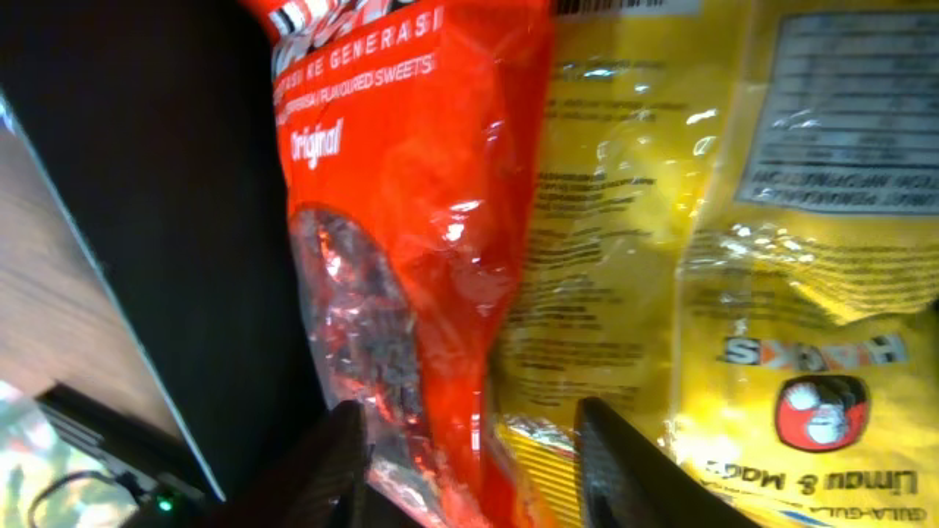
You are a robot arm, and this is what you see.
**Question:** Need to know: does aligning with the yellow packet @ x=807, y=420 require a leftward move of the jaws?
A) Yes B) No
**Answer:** B

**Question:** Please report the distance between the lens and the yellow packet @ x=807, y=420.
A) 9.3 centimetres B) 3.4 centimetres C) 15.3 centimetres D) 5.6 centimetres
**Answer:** A

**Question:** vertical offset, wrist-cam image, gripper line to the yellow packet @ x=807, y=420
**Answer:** 0.4 centimetres up

